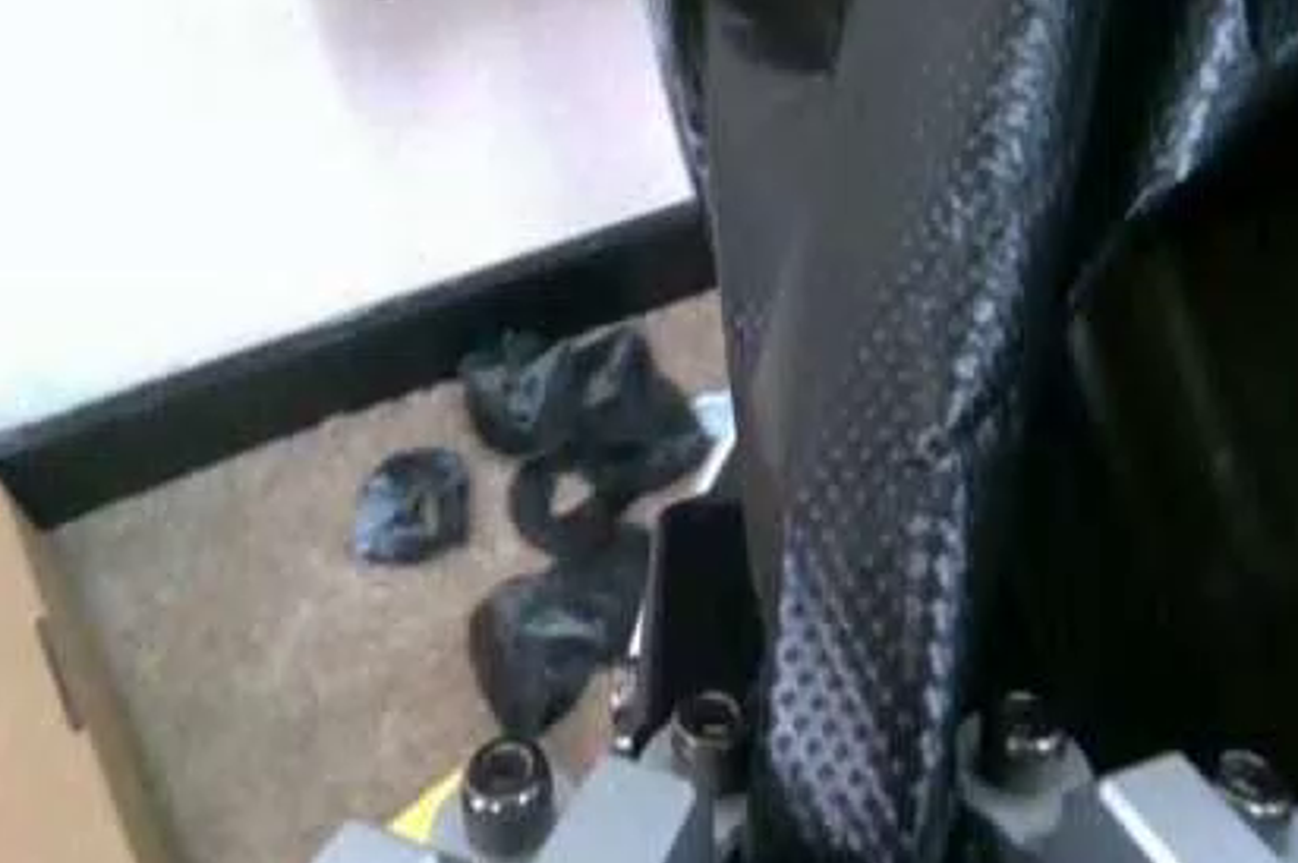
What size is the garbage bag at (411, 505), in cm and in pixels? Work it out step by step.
Physical size: about 5.5 cm
Edges: (360, 505), (467, 505)
Apparent size = 467 - 360 = 107 px
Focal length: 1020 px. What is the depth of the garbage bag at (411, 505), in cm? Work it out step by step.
Depth = focal length * physical size / apparent size = 1020 * 5.5 / 107 = 52.4 cm
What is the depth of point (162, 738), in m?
0.47
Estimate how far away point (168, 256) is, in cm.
46.5
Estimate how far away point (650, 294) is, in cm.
59.7
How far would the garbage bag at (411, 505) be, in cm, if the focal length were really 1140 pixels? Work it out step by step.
Depth = focal length * physical size / apparent size = 1140 * 5.5 / 107 = 58.6 cm
